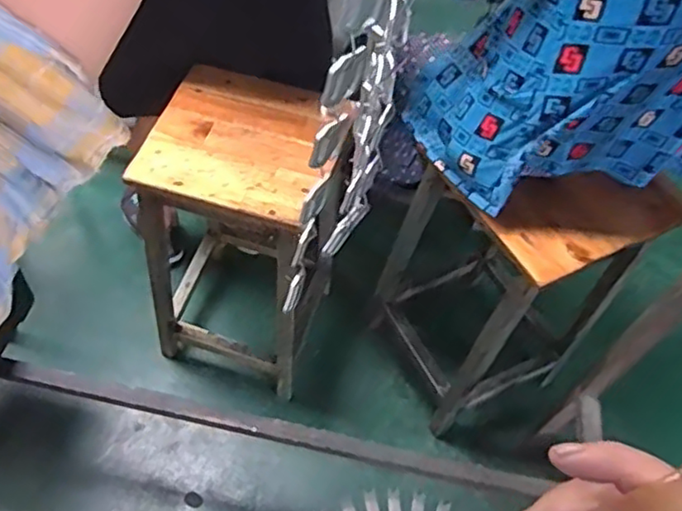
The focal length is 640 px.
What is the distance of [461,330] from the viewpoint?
1.700 metres

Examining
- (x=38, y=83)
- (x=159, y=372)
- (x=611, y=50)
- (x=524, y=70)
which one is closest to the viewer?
(x=38, y=83)

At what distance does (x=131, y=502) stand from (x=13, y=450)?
28.3 centimetres

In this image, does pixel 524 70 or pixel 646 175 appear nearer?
pixel 524 70

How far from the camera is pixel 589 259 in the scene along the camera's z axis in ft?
3.106

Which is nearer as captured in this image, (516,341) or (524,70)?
(524,70)

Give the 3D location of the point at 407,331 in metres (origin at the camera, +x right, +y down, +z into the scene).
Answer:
(0.135, 0.163, 1.440)

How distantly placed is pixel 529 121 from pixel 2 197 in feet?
2.486

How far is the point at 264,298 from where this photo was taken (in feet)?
5.022

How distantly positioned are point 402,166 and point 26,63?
1.299 meters

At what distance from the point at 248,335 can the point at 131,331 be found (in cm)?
33.5

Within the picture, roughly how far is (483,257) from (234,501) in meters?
0.765

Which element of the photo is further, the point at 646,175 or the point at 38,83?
the point at 646,175

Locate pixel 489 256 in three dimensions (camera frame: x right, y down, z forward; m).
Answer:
(0.333, -0.001, 1.545)

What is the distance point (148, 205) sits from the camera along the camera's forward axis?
996mm

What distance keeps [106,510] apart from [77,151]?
48.34 inches

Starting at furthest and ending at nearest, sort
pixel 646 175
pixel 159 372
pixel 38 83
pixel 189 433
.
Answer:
pixel 159 372, pixel 189 433, pixel 646 175, pixel 38 83

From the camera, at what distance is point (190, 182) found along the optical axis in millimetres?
951

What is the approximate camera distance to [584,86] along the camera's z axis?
0.786m

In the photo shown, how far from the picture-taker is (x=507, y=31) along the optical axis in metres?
0.864

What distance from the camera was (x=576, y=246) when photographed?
960mm

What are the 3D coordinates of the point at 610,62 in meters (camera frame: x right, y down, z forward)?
(0.296, -0.219, 0.752)

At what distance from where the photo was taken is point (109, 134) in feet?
0.753
